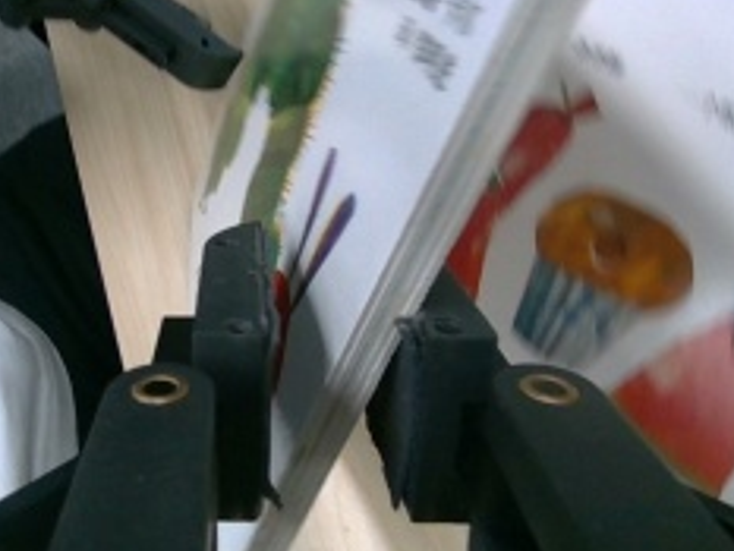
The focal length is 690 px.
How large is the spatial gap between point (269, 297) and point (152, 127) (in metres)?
0.233

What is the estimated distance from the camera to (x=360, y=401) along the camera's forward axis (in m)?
0.086

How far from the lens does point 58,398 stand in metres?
0.298

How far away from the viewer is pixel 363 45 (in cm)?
9.6

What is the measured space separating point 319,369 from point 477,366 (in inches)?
0.82

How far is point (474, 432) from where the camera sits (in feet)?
0.266

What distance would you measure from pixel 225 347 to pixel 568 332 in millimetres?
155

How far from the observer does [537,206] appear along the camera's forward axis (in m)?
0.226

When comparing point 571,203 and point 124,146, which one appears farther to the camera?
point 124,146

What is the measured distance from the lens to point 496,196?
0.230m

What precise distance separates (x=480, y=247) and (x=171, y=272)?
11.7cm

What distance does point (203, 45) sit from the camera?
0.194 meters

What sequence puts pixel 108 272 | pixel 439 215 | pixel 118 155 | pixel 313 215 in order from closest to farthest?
pixel 439 215
pixel 313 215
pixel 108 272
pixel 118 155

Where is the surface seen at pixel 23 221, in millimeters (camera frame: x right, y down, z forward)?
(-196, -30, 367)

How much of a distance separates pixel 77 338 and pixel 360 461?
0.188 meters

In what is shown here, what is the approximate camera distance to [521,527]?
0.070 m

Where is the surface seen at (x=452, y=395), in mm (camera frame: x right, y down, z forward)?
(9, 13, 78)

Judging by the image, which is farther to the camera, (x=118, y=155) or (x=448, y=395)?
(x=118, y=155)

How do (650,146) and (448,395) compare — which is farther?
(650,146)

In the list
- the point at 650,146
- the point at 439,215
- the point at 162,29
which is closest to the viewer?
the point at 439,215

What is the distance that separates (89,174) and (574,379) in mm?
266

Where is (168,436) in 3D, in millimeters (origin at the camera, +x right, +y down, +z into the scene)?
(-18, 15, 62)

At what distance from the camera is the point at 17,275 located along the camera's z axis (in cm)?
35.4
